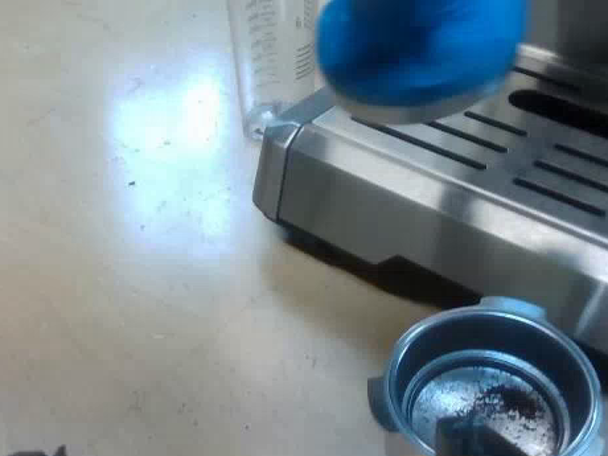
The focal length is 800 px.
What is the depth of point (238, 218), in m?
0.404
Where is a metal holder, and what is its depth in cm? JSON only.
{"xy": [494, 395], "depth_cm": 25.0}
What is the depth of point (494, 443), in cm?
10.5
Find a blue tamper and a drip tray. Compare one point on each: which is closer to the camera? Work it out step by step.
Blue tamper: at (422, 38), depth ~ 18.4 cm
Drip tray: at (494, 151), depth ~ 33.1 cm
Compare the depths: 18.4 < 33.1
Closer: blue tamper
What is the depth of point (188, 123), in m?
0.474
